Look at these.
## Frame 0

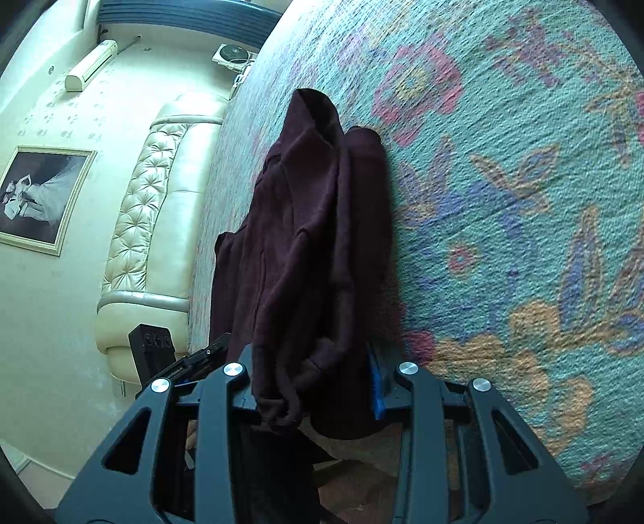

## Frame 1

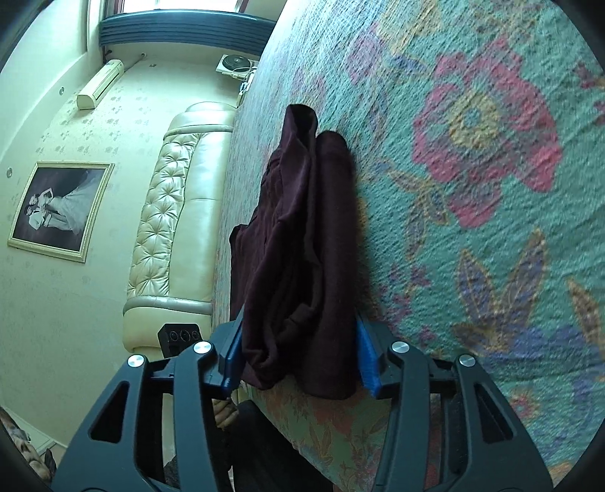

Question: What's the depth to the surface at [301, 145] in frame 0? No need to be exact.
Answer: Roughly 124mm from the viewpoint.

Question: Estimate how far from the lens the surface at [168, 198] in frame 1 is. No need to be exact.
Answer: Around 1303mm.

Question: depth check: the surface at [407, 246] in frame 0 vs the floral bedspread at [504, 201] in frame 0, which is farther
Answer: The surface at [407, 246] in frame 0 is further away.

